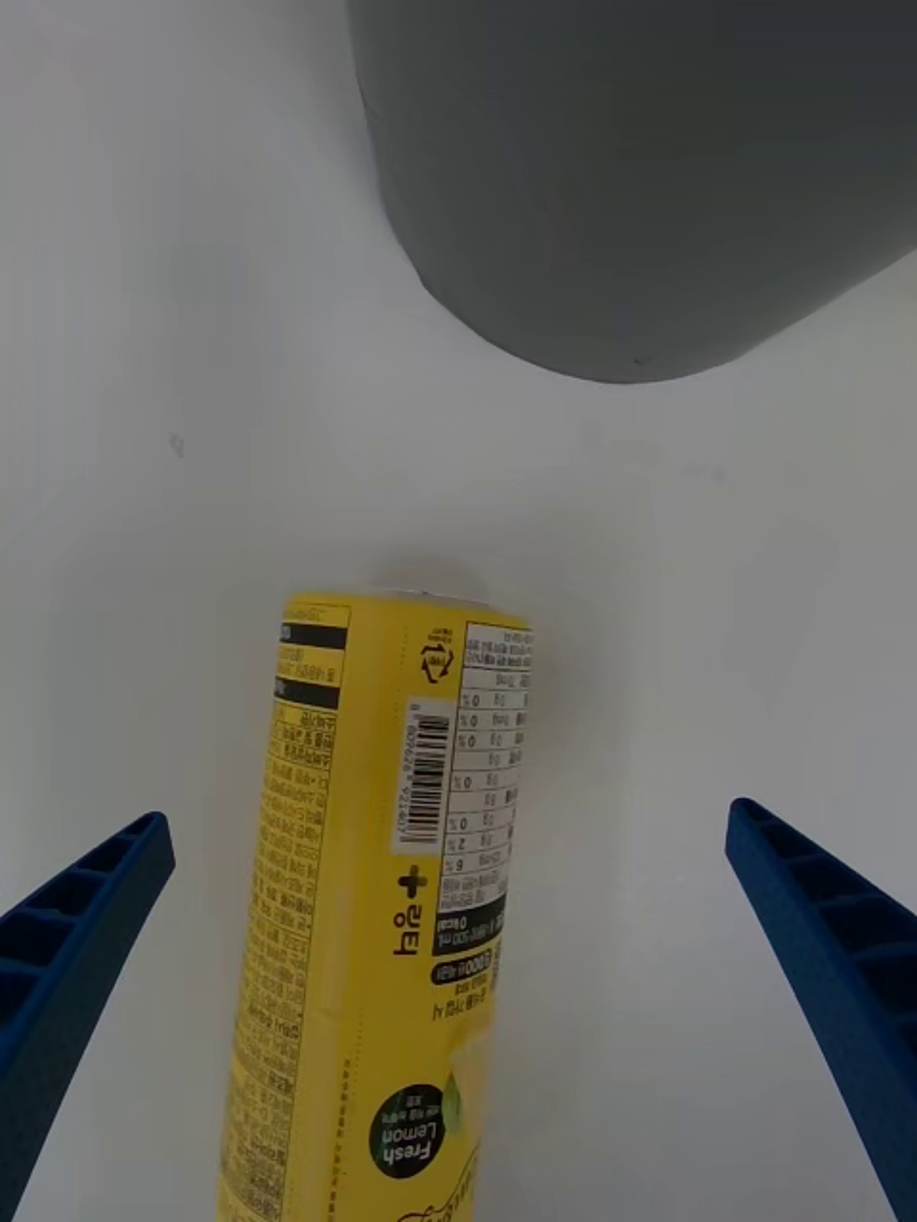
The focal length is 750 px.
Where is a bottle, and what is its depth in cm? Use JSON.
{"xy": [381, 898], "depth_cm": 15.9}
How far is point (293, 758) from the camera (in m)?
0.169
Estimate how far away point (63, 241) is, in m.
0.227
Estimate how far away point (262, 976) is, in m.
0.167
